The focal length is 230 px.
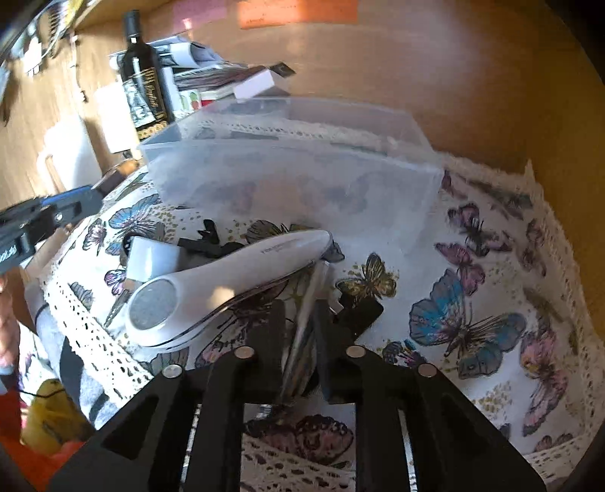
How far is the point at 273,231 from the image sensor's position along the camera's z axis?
0.619 ft

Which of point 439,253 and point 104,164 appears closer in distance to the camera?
point 439,253

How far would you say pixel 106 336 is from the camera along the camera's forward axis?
0.399 ft

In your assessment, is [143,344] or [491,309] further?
[491,309]

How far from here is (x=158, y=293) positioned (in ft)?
0.375

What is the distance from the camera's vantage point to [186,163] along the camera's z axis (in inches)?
6.74

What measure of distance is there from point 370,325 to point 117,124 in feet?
1.758

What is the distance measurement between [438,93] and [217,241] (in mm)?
391

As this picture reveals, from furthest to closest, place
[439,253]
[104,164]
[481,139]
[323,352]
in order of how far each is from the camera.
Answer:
[104,164] → [481,139] → [439,253] → [323,352]

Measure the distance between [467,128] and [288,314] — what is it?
40.9cm

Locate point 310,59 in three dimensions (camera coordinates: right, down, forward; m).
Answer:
(0.023, -0.326, 0.297)

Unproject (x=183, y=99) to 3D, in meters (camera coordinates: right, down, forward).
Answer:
(-0.190, -0.255, 0.299)

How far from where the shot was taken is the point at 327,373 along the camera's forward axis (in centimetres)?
6.9

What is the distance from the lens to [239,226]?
0.635ft

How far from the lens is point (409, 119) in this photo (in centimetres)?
19.8

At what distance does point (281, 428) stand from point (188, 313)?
0.078m

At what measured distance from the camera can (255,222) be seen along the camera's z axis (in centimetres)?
19.5

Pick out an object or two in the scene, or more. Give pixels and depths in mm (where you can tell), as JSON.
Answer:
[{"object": "white plug adapter", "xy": [151, 261], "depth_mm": 132}, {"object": "thin silver pen-like stick", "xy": [306, 322]}, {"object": "box", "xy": [295, 167], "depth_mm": 151}, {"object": "butterfly cloth", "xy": [491, 303], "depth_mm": 133}]
